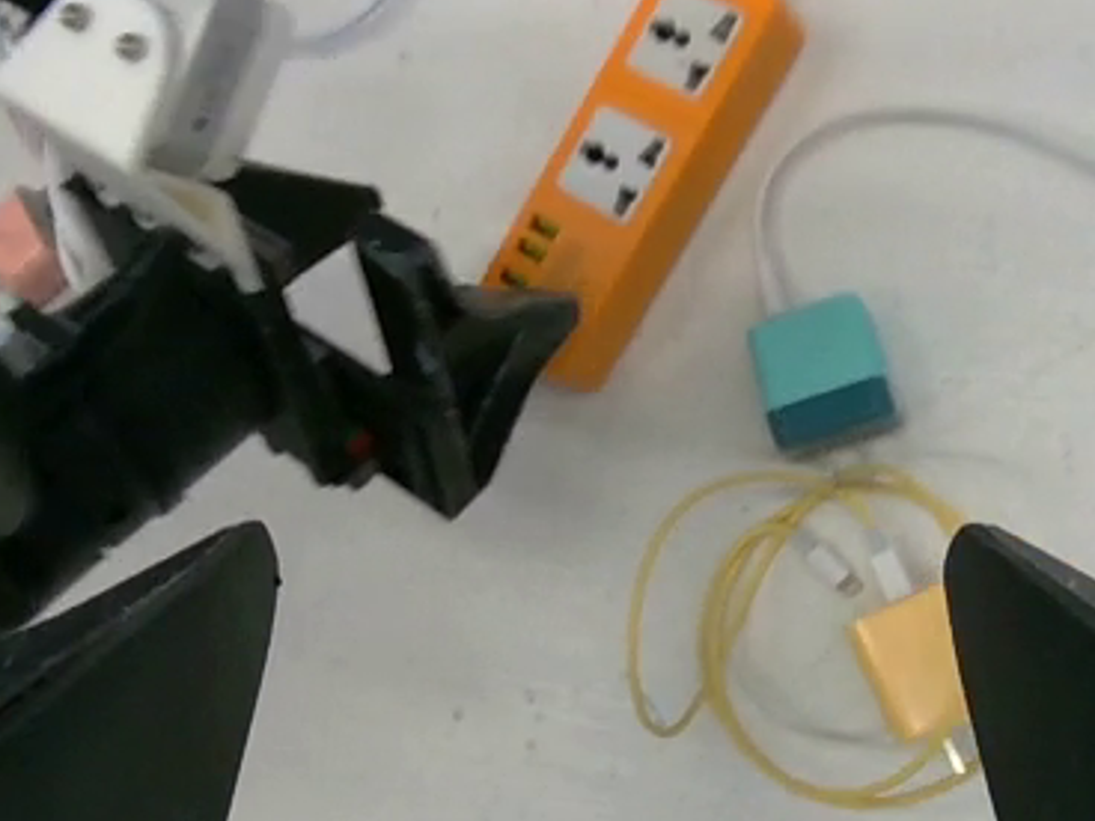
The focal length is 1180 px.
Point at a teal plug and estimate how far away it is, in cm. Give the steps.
Position in the image: (816, 349)
Edge pixels: (805, 305), (839, 444)
Size in pixels = sqrt((839 - 805)^2 + (444 - 305)^2) = 143 px
Real size ≈ 4.7 cm
Distance from the camera = focal length * real size / size in pixels = 1180 * 4.7 / 143 = 38.8 cm
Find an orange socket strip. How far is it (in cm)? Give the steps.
Position in the image: (691, 78)
Edge pixels: (568, 125), (707, 206)
Size in pixels = sqrt((707 - 568)^2 + (206 - 125)^2) = 161 px
Real size ≈ 5.7 cm
Distance from the camera = focal length * real size / size in pixels = 1180 * 5.7 / 161 = 41.8 cm
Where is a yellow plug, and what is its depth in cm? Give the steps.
Position in the image: (903, 644)
Edge pixels: (895, 603), (928, 736)
Size in pixels = sqrt((928 - 895)^2 + (736 - 603)^2) = 137 px
Real size ≈ 4.1 cm
Distance from the camera = focal length * real size / size in pixels = 1180 * 4.1 / 137 = 35.3 cm
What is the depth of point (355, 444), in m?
0.331
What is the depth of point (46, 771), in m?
0.091
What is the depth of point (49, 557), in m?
0.271
